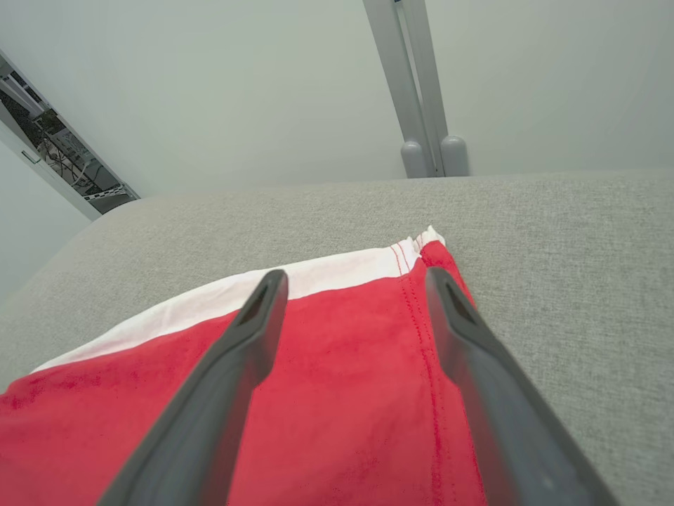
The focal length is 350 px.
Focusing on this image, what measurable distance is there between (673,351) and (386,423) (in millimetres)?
128

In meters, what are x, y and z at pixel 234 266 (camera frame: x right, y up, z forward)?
(-0.088, -0.011, 0.299)

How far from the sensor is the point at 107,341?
0.805 ft

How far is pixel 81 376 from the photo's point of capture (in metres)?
0.23

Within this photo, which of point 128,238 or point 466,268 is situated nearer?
point 466,268

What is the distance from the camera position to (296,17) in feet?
1.69

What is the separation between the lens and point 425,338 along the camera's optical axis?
17.4 cm

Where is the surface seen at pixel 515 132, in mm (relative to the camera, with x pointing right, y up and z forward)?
(267, 180, 508)

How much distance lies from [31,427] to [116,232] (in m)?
0.31

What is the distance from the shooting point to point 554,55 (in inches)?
16.33

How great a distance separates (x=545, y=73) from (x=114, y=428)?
0.57 m

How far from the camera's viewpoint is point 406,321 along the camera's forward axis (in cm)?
18.6

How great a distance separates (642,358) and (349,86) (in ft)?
1.77

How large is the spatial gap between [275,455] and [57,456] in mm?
135

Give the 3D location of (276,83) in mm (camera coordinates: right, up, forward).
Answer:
(-107, 302, 616)

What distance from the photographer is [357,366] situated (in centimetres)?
17.8

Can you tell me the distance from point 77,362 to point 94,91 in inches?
34.13

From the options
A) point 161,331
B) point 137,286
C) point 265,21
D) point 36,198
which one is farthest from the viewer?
point 36,198

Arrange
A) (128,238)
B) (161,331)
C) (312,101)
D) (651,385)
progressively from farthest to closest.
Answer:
(312,101) > (128,238) > (161,331) > (651,385)

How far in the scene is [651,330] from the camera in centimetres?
15.0

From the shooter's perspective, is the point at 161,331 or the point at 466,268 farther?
the point at 161,331

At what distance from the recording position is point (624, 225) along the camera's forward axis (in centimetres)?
19.6

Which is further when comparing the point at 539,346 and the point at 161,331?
the point at 161,331
